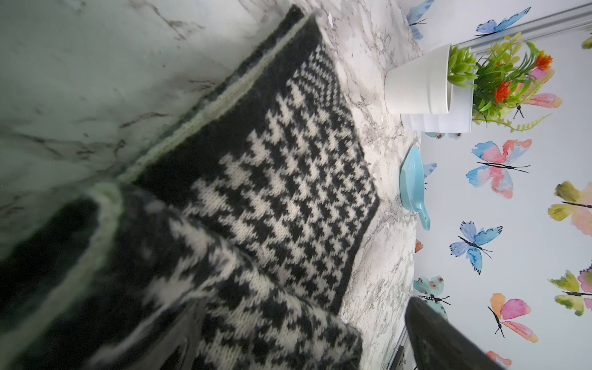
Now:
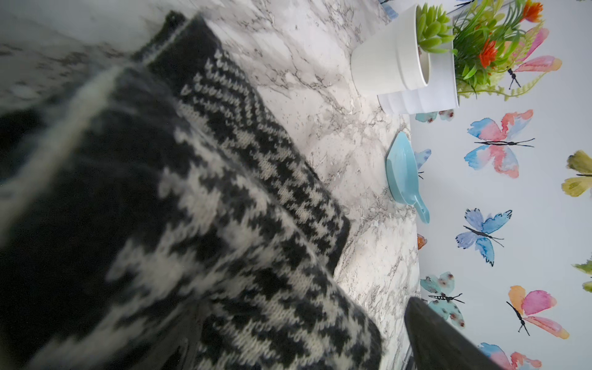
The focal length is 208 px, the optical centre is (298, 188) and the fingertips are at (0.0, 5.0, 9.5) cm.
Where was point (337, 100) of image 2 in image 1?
[372, 116]
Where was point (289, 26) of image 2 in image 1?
[348, 54]
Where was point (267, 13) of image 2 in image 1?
[336, 45]
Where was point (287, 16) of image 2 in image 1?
[348, 46]
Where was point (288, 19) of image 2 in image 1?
[348, 49]
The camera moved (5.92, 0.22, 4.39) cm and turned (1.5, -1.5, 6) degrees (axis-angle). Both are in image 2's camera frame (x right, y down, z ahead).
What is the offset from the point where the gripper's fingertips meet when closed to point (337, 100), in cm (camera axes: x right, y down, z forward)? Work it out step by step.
Same point in image 1: (372, 116)
Lens distortion: small
Without the rotation = (372, 116) rotated by (-1.5, 1.5, -6) degrees = (370, 114)
Disparity in x = 370 − 337 = 33 px
Pixels from centre = 370 − 298 = 72 px
Depth = (focal length × move right − pixels from centre × move ahead) / disparity = (208 × 5.92 − 72 × 4.39) / 33 = (1231.36 − 316.08) / 33 = 915.28 / 33 = 27.7 cm
Right of the camera ≈ 5.2 cm
Down from the camera ≈ -11.0 cm
Offset = (right, down, depth) − fingertips = (5.2, -11.0, 27.7) − (0.0, 5.0, 9.5) = (5.2, -16.0, 18.2) cm
Between the fingers? no
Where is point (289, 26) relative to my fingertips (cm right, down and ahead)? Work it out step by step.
Same point in image 1: (348, 54)
Lens distortion: small
Without the rotation = (348, 54) rotated by (-1.5, 1.5, -6) degrees = (339, 56)
Disparity in x = 339 − 289 = 50 px
Pixels from centre = 339 − 298 = 41 px
Depth = (focal length × move right − pixels from centre × move ahead) / disparity = (208 × 5.92 − 41 × 4.39) / 50 = (1231.36 − 179.99) / 50 = 1051.37 / 50 = 21.0 cm
Right of the camera ≈ -0.9 cm
Down from the camera ≈ -15.4 cm
Offset = (right, down, depth) − fingertips = (-0.9, -15.4, 21.0) − (0.0, 5.0, 9.5) = (-0.9, -20.4, 11.5) cm
Between the fingers? no
